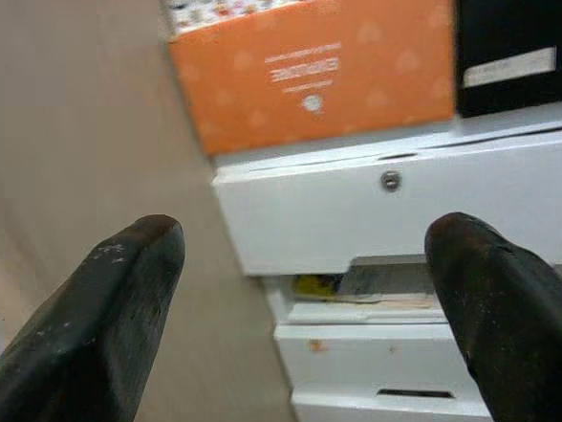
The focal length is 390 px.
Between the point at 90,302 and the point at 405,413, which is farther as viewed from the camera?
the point at 405,413

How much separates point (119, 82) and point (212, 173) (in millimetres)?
158

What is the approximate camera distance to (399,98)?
0.381 meters

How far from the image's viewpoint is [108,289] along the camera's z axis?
0.063 metres

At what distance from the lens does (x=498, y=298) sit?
69 mm

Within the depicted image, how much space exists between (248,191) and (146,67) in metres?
0.172

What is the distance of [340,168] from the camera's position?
0.420 metres

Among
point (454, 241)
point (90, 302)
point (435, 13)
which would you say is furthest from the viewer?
point (435, 13)

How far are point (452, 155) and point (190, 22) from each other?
299 mm

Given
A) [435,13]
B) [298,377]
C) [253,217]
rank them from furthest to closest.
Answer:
1. [298,377]
2. [253,217]
3. [435,13]

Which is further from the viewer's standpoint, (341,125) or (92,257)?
(341,125)

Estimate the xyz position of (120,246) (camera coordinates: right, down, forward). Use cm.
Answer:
(-3.0, 0.7, 7.3)

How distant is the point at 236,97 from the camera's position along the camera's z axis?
0.418 m

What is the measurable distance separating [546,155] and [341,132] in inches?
7.65

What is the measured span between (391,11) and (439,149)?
0.140 metres

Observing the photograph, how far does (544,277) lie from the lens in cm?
6.5

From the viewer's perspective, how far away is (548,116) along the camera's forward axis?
0.364 meters

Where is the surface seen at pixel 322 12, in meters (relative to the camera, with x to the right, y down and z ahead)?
(0.038, -0.181, 0.356)

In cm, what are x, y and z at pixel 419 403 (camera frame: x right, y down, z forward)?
(20.9, 29.1, 58.6)

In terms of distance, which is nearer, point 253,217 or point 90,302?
point 90,302

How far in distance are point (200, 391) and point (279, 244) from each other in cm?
19.1

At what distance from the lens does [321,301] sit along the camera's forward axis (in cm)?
60.4

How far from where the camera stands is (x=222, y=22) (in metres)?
0.383
